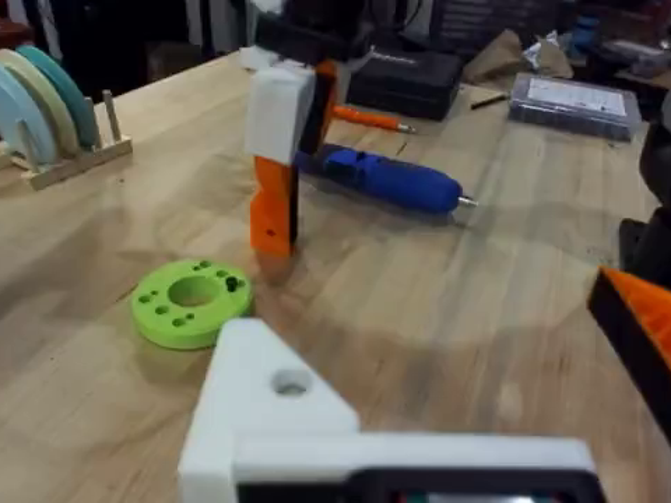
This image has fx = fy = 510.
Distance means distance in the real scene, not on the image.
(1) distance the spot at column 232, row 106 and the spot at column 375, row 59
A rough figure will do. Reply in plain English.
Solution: The estimated distance from the spot at column 375, row 59 to the spot at column 232, row 106 is 24cm.
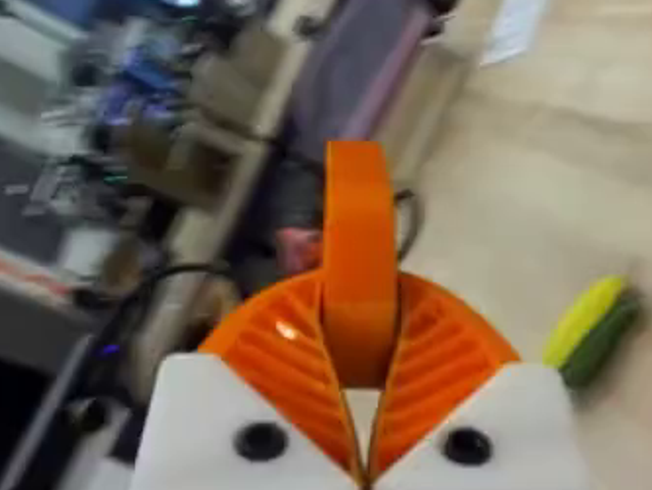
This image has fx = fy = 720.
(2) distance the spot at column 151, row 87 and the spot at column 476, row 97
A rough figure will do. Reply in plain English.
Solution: The estimated distance from the spot at column 476, row 97 to the spot at column 151, row 87 is 434cm.
